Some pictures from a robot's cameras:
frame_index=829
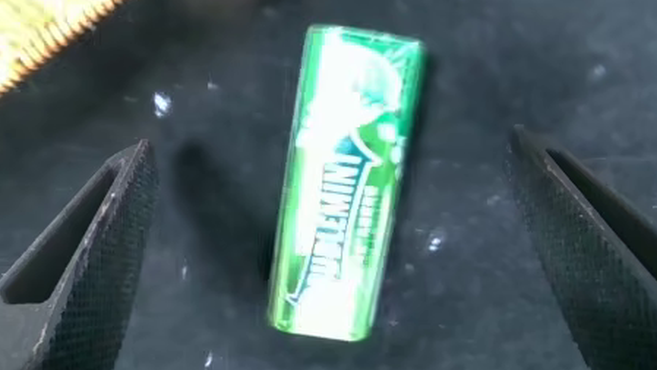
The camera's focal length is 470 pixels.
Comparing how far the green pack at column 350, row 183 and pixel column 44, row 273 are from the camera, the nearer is pixel column 44, row 273.
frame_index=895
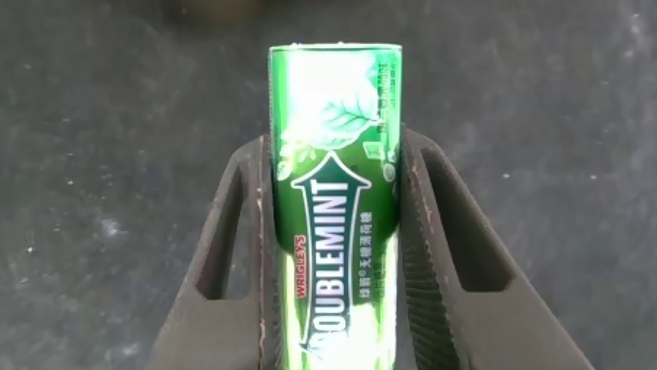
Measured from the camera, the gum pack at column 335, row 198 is 4in away.
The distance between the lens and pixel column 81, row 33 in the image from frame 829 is 5in.
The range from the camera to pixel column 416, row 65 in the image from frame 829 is 5in.
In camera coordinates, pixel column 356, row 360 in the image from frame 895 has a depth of 4in.
